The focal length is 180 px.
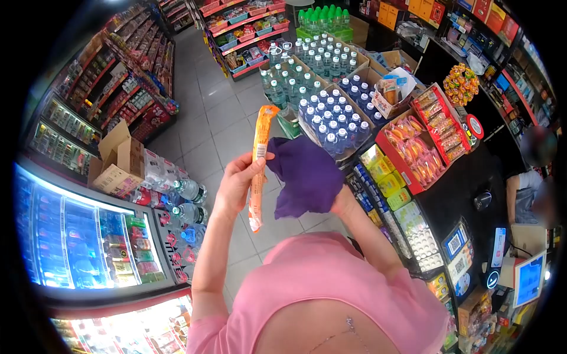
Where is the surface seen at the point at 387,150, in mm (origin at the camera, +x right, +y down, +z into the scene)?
(315, -95, 525)

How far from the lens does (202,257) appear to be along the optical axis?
0.295 m

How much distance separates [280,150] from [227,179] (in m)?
0.129

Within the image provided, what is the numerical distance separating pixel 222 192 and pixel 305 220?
1102 millimetres

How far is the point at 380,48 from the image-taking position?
4.835 feet

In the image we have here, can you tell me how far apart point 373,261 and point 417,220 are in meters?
0.335

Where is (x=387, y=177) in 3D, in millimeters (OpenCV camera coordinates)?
(360, -9, 606)

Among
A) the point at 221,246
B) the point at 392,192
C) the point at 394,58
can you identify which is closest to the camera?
the point at 221,246

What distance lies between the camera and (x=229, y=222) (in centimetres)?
30.5

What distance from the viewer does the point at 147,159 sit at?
3.038ft

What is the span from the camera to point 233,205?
0.296 m

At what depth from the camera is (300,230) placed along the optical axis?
4.236ft

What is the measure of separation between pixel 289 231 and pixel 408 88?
1180 mm

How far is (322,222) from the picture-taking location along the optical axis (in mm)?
1329

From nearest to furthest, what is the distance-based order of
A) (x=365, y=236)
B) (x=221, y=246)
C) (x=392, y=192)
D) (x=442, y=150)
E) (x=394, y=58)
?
(x=221, y=246) < (x=365, y=236) < (x=442, y=150) < (x=392, y=192) < (x=394, y=58)

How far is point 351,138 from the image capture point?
2.558ft

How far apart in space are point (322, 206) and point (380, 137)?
0.322 metres

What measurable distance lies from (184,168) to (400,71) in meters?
1.830

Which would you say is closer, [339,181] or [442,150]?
[339,181]

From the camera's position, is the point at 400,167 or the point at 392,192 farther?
the point at 392,192

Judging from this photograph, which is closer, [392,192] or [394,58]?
[392,192]

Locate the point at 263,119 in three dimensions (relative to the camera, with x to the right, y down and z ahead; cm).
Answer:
(-4.5, -9.9, 28.5)

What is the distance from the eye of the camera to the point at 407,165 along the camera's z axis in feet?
1.544
